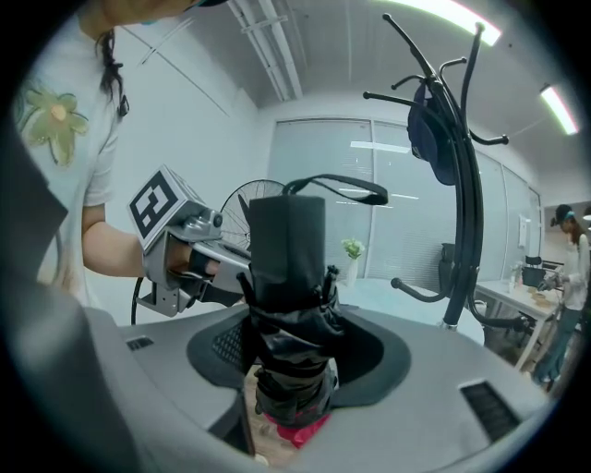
Which one is deeper in the image, the folded black umbrella located at x=287, y=276 or the spot at pixel x=409, y=259? spot at pixel x=409, y=259
Checking: how far is the spot at pixel x=404, y=254 from my camera right now? [millimeters] 1145
What's the distance to the spot at pixel x=206, y=158 from the camera position? [millimeters] 954
Find the depth of the spot at pixel x=326, y=116. [millimeters] 1259
Judging from the image, how far is the spot at pixel x=404, y=254 from the spot at pixel x=409, y=259? [millimeters] 72
